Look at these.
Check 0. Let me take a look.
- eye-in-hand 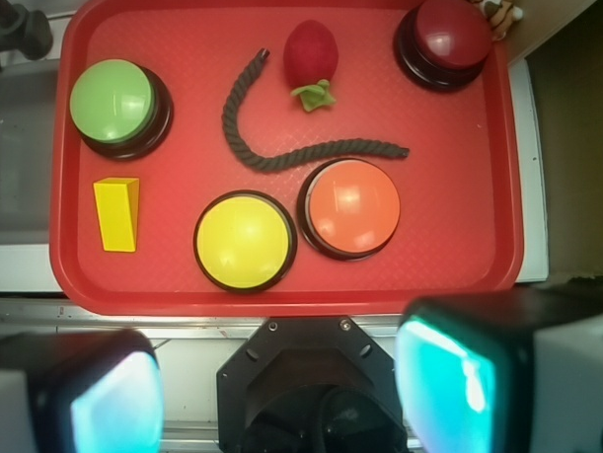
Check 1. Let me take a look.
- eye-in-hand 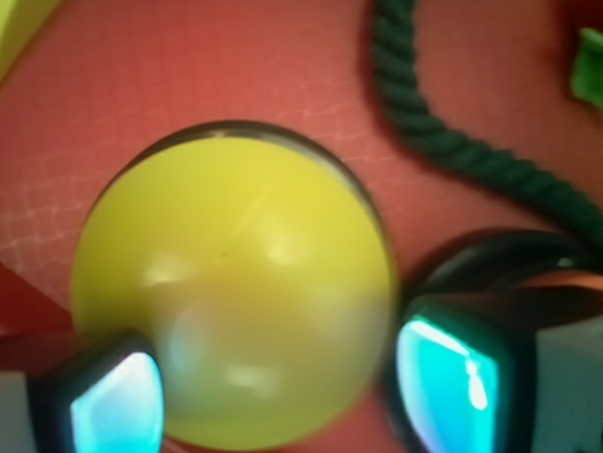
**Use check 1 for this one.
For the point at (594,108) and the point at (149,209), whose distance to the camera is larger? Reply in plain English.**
That's the point at (594,108).

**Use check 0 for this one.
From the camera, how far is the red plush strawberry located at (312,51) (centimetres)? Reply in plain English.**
It's about 25.4 cm away.

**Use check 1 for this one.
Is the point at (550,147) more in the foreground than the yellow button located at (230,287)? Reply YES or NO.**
NO

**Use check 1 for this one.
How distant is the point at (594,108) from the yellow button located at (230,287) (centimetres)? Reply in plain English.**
Roughly 13.9 cm.

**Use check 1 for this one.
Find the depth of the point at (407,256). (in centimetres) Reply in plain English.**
Approximately 10.4 cm.

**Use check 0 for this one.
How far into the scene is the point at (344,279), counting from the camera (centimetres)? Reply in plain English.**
I'd say 28.4 cm.

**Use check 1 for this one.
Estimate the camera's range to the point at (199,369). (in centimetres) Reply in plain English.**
6.6 cm from the camera.

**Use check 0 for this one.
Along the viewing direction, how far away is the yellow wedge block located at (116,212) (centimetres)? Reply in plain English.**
Approximately 25.6 cm.

